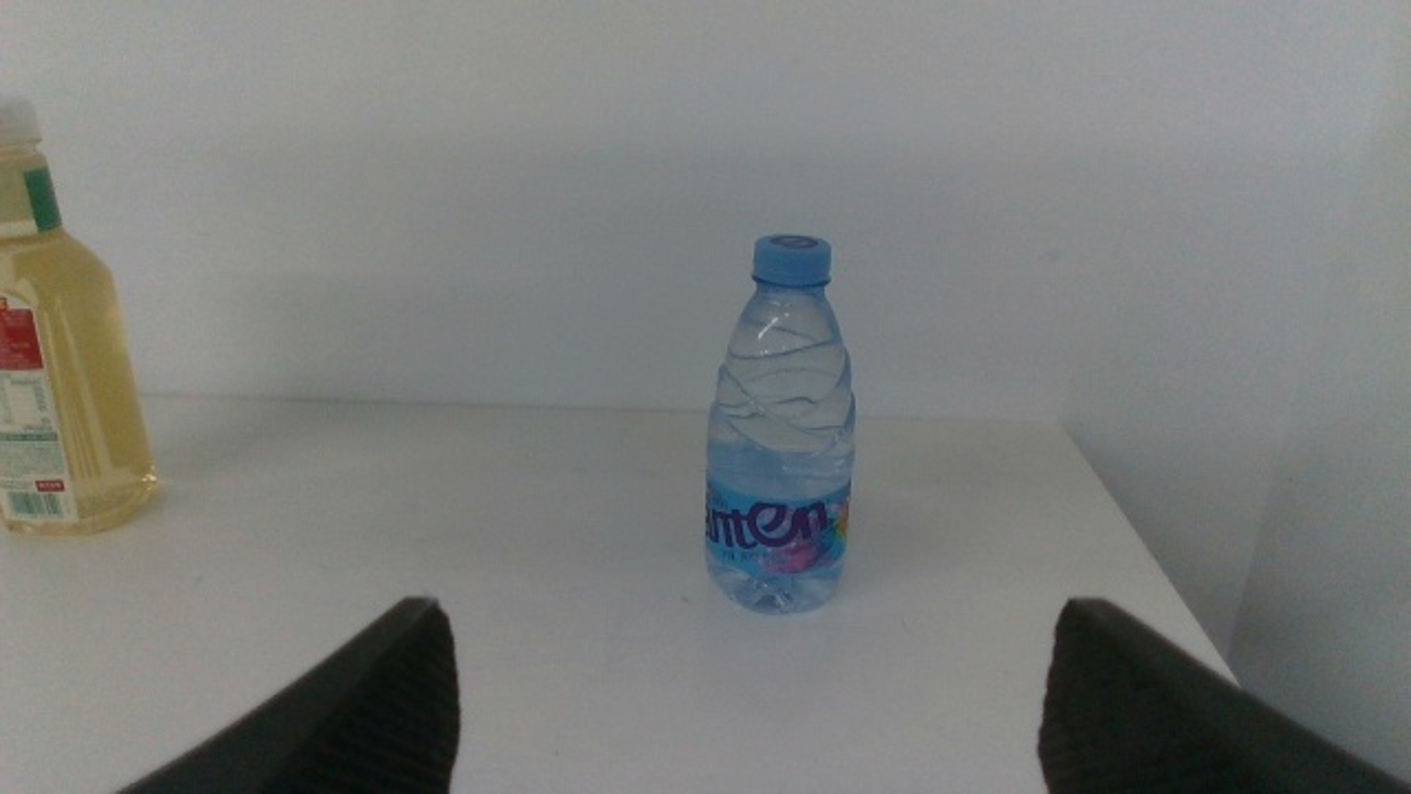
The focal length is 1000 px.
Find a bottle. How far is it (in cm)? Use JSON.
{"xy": [781, 409], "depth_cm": 42.7}
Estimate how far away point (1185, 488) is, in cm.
68.9
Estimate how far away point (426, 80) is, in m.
0.60
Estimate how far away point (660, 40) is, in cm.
58.6
